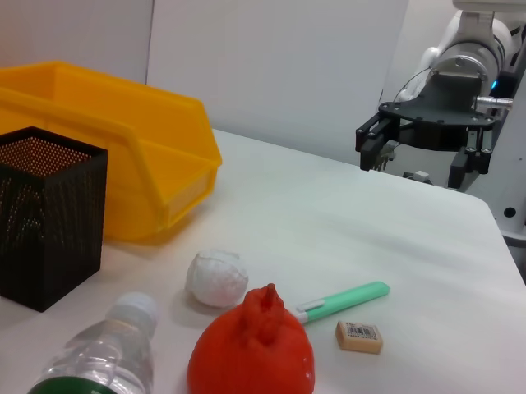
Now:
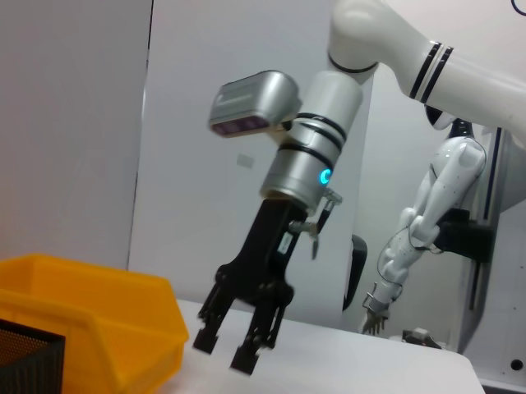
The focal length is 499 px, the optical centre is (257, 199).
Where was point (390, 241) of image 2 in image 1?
[408, 83]
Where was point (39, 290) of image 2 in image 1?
[63, 101]
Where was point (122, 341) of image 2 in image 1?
[154, 161]
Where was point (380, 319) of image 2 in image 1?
[384, 160]
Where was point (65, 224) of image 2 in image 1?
[83, 31]
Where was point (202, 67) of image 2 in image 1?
out of view
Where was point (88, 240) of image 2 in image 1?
[107, 53]
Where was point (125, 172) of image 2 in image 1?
out of view
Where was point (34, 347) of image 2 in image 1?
[74, 158]
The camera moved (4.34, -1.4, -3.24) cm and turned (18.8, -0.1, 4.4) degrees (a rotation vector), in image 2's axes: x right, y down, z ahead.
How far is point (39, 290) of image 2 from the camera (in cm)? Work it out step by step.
Match in image 1: (63, 101)
Lens distortion: small
Without the rotation = (63, 101) rotated by (-18.8, 0.1, -4.4) degrees = (64, 281)
Parallax in x = 64 - 39 = 25 px
Pixels from centre = 64 - 257 = -193 px
Depth = (focal length * move right - pixels from centre * move ahead) / parallax = (499 * 4.34 - (-193) * (-3.24)) / 25 = (2165.66 - 625.32) / 25 = 1540.34 / 25 = 61.6 cm
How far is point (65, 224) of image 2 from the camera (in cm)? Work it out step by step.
Match in image 1: (83, 31)
Lens distortion: small
Without the rotation = (83, 31) rotated by (-18.8, 0.1, -4.4) degrees = (87, 213)
Parallax in x = 87 - 65 = 22 px
Pixels from centre = 87 - 257 = -170 px
Depth = (focal length * move right - pixels from centre * move ahead) / parallax = (499 * 4.34 - (-170) * (-3.24)) / 22 = (2165.66 - 550.8) / 22 = 1614.86 / 22 = 73.4 cm
